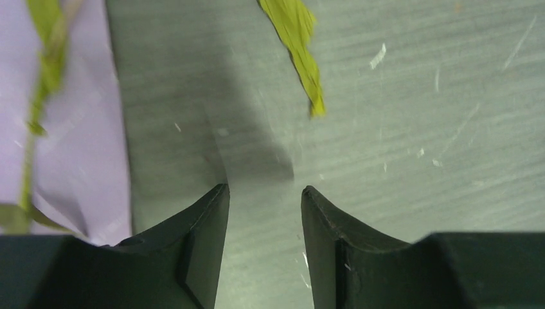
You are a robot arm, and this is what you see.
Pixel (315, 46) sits 132 millimeters from the camera.
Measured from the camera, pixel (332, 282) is 78 millimeters away.
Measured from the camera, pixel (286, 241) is 180 millimeters away.
